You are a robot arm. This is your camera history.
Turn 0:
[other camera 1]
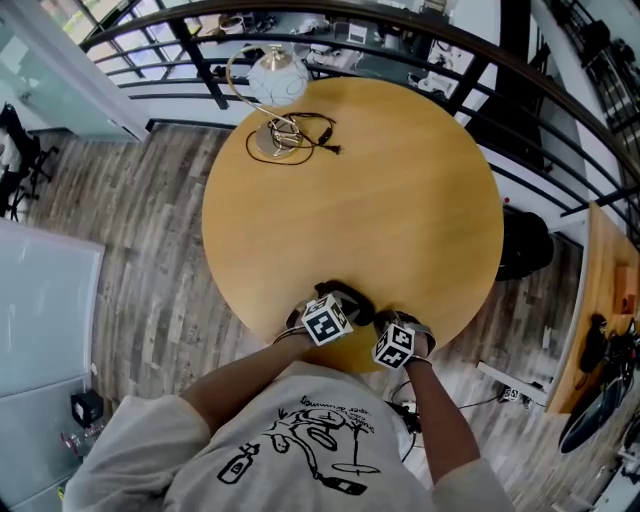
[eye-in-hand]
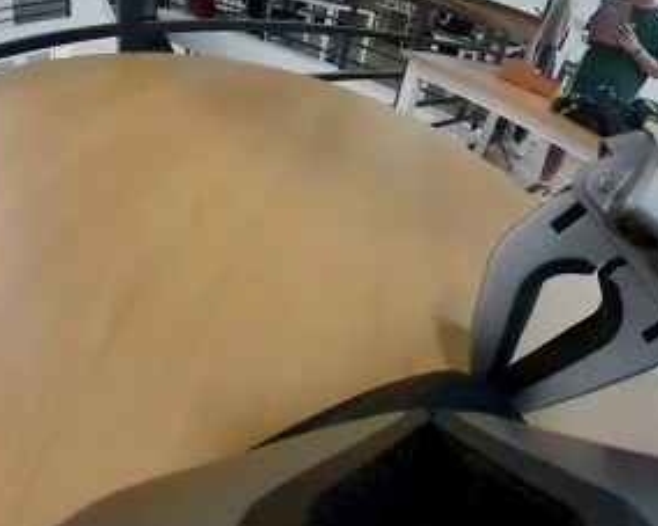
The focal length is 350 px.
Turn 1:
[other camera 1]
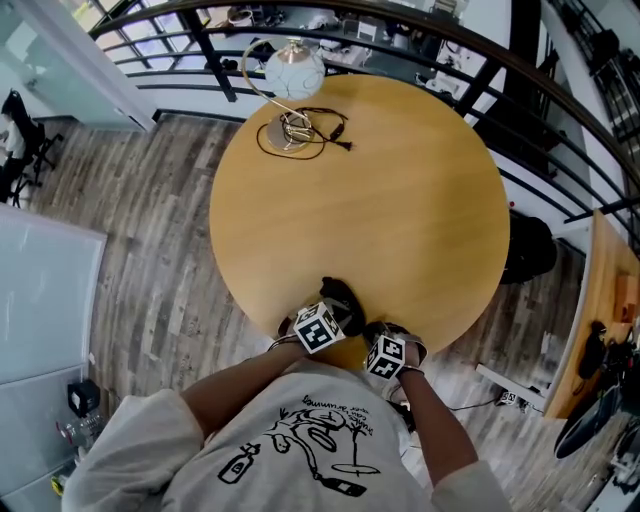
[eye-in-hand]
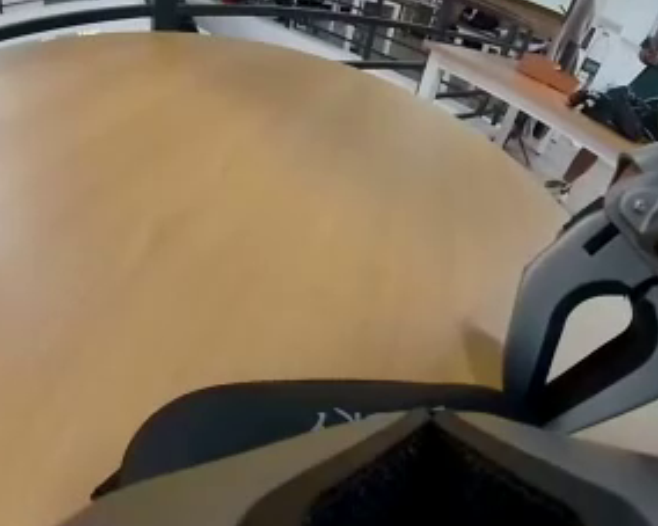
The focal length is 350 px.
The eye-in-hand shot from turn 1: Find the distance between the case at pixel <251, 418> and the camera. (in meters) That's 0.128 m.
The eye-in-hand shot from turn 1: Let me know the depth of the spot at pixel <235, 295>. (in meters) Maybe 0.212 m.
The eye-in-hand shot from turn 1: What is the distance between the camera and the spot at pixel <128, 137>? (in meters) 0.316 m or so.
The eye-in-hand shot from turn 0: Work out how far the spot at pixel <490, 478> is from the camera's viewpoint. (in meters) Looks like 0.072 m.
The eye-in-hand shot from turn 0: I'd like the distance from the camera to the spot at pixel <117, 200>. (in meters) 0.266 m, roughly.
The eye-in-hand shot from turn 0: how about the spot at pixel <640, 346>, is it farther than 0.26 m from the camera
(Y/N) N.
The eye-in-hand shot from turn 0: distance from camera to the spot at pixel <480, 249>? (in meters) 0.293 m, roughly.
